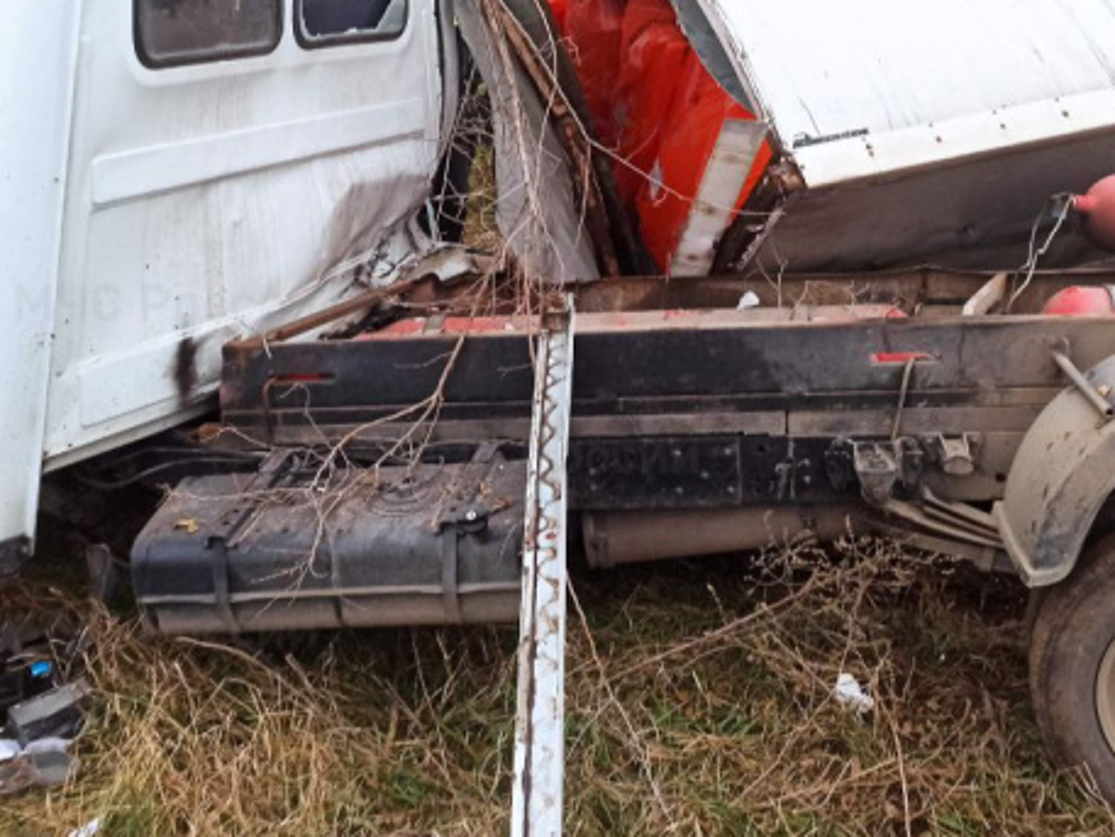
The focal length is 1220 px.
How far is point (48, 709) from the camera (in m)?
3.126
